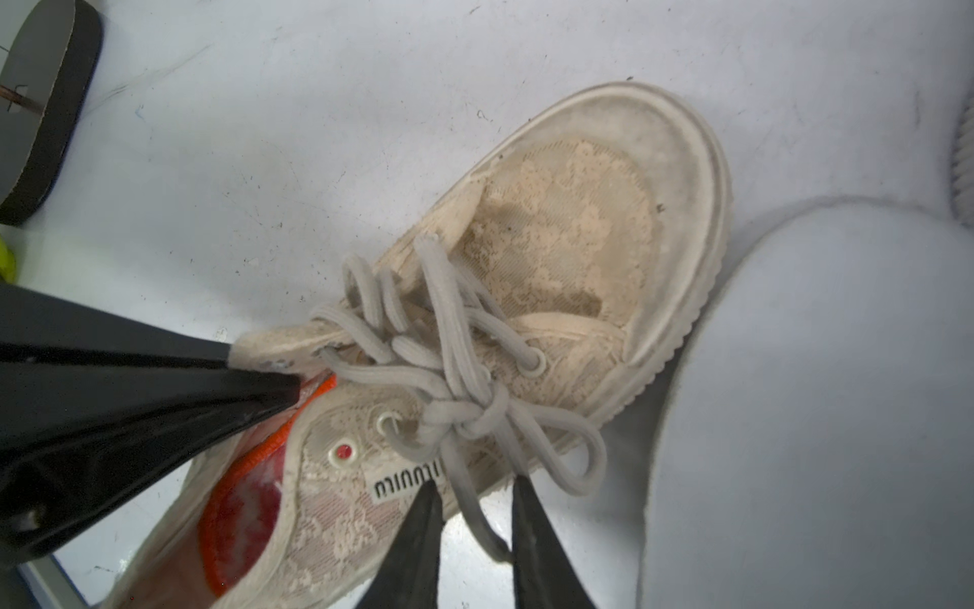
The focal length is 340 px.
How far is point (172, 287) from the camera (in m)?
0.230
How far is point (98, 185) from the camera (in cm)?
27.9
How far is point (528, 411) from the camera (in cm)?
10.1
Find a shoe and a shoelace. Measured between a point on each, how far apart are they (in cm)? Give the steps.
Shoe: at (475, 379), depth ≈ 9.7 cm
Shoelace: at (472, 409), depth ≈ 9.6 cm
Difference in the image plane ≈ 0.8 cm
Depth difference = 9.7 - 9.6 = 0.1 cm
Total distance = √(difference in the image plane² + depth difference²) = √(0.8² + 0.1²) = 0.8 cm
